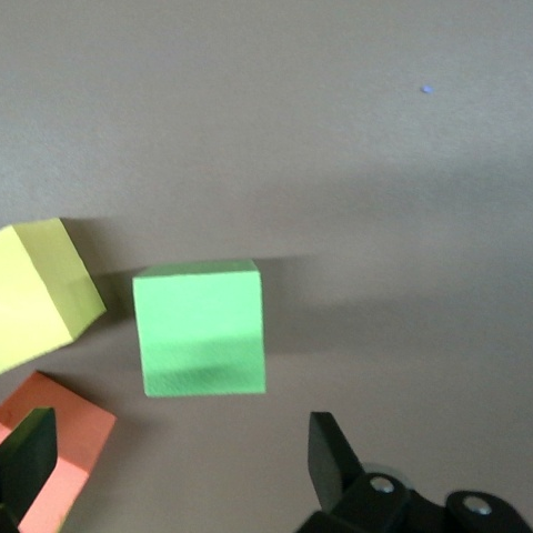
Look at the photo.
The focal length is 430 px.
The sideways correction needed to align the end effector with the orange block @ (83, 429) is 6.6 centimeters to the left.
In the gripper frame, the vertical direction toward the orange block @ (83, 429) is down.
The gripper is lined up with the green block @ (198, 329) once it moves 0.5 centimeters to the right and 3.0 centimeters up.
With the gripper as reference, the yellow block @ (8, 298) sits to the left.
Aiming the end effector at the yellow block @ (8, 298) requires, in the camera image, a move up.
